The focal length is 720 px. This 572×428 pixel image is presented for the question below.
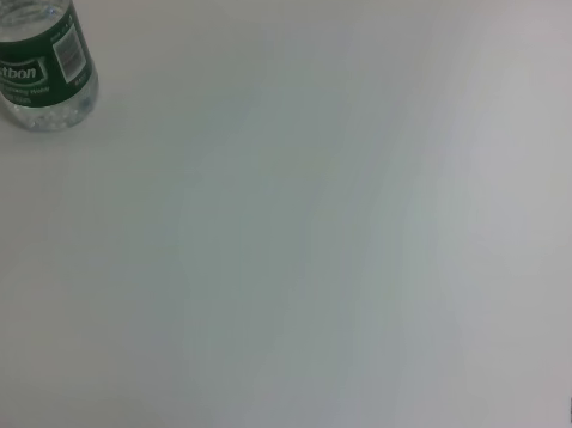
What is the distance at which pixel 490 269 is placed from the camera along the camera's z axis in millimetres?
381

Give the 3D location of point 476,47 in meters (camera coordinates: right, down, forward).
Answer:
(0.125, -0.110, 0.481)

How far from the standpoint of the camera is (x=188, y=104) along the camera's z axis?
0.456 metres

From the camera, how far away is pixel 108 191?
415 millimetres

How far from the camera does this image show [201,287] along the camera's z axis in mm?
372

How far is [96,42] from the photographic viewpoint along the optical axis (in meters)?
0.493

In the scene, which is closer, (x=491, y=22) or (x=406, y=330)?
(x=406, y=330)

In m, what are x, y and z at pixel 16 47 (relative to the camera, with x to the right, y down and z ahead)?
(-0.149, -0.092, 0.394)

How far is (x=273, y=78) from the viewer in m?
0.468

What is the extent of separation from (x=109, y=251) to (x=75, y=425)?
96mm

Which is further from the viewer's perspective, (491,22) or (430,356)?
(491,22)

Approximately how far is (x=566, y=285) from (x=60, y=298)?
10.24 inches

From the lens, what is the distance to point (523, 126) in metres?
0.439

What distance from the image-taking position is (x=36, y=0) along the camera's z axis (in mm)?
388

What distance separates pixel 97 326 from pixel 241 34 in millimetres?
235

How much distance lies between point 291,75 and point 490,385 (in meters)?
0.230

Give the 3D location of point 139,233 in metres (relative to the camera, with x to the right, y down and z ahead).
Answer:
(-0.081, 0.011, 0.395)

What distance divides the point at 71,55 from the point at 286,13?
0.528ft

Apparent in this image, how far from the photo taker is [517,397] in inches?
13.47

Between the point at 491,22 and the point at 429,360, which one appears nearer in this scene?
the point at 429,360

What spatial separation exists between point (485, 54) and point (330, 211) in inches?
6.48
